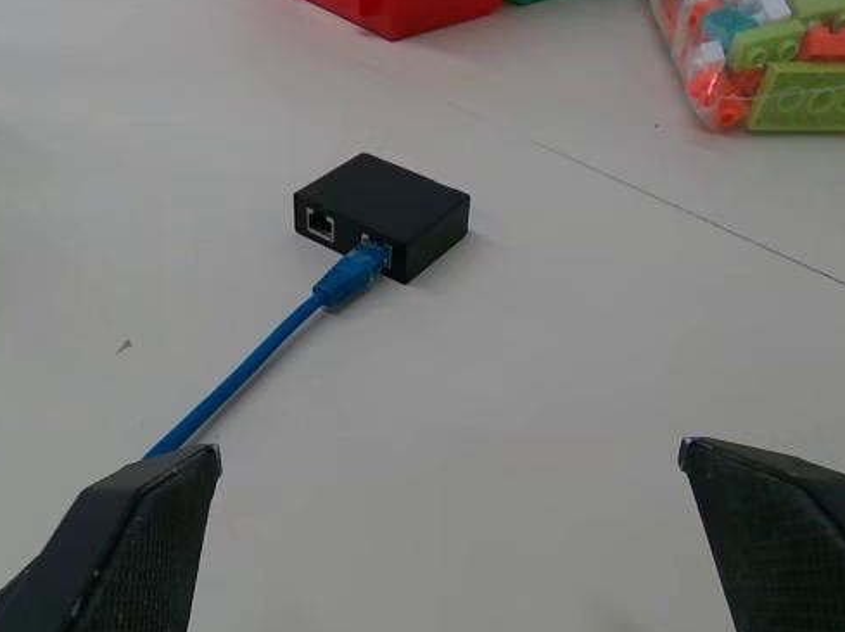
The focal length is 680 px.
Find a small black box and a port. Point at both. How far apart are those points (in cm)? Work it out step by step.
Small black box: at (375, 202), depth ~ 25.3 cm
Port: at (320, 225), depth ~ 25.8 cm
Gap across the image ~ 2.2 cm
Depth gap = 25.8 - 25.3 = 0.5 cm
Distance = sqrt(gap across the image**2 + depth gap**2) = sqrt(2.2**2 + 0.5**2) = 2.3 cm
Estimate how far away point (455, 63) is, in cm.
39.7
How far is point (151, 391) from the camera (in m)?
0.21
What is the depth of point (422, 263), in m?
0.25
